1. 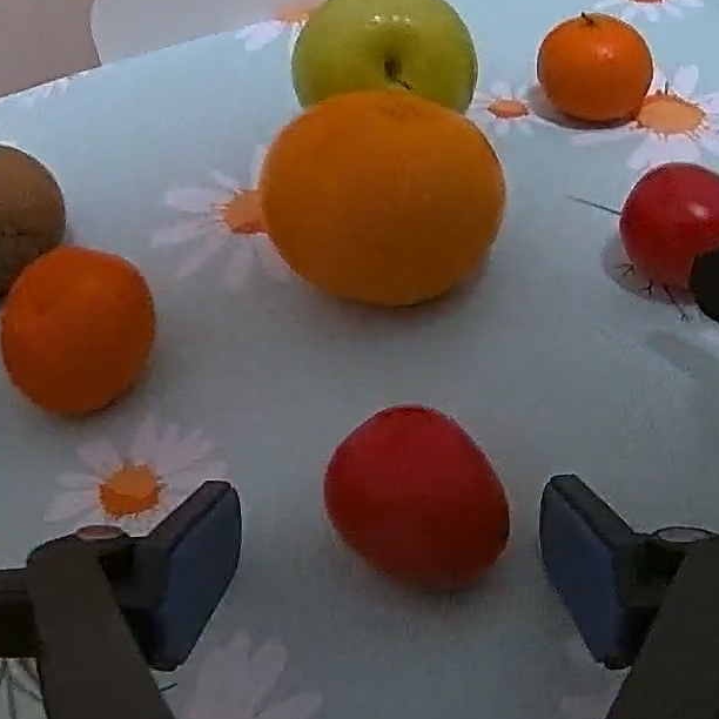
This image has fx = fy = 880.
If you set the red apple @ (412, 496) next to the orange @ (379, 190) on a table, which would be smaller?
The red apple
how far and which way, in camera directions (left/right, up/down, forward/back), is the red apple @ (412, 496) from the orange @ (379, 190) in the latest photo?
0.6 cm to the right, 5.8 cm down, 4.3 cm back
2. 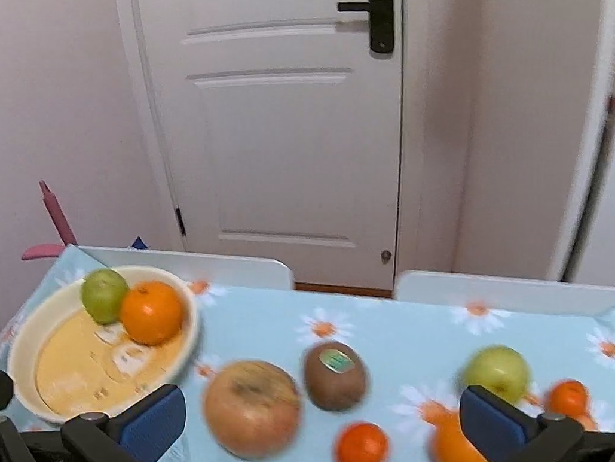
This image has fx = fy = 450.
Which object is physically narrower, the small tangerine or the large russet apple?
The small tangerine
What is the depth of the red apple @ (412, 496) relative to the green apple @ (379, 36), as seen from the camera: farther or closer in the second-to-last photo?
Closer
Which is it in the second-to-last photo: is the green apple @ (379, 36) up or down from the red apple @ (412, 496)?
Up
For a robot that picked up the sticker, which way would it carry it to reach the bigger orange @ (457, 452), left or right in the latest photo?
Right
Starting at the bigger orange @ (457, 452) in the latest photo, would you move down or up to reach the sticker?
Up
